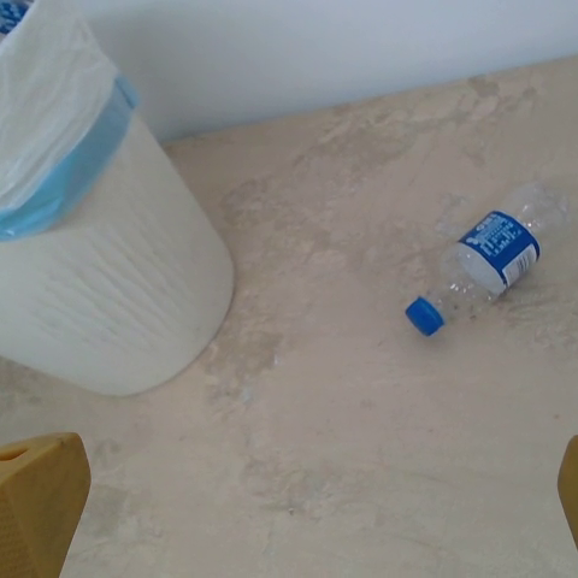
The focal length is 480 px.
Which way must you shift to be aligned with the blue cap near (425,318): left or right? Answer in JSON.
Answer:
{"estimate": "right"}
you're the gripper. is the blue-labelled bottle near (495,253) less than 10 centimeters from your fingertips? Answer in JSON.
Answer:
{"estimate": false}
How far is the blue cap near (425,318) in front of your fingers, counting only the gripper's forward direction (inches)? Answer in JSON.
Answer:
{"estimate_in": 10.4}
